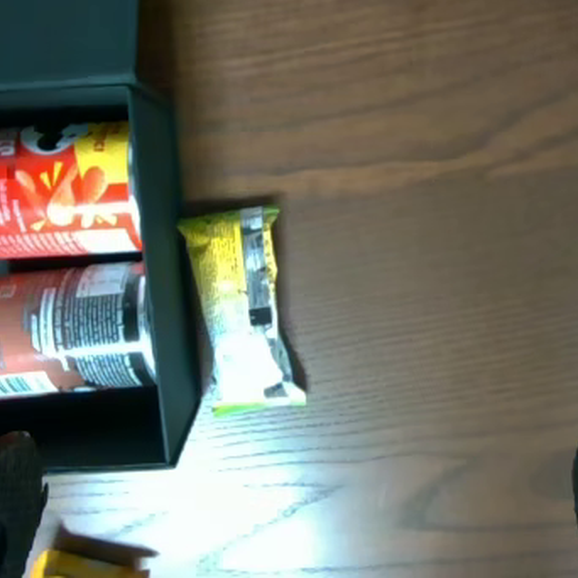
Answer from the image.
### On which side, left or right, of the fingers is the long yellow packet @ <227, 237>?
left

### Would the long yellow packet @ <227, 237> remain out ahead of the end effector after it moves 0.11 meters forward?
Yes.

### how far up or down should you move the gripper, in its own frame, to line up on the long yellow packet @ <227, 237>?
0.039 meters down.

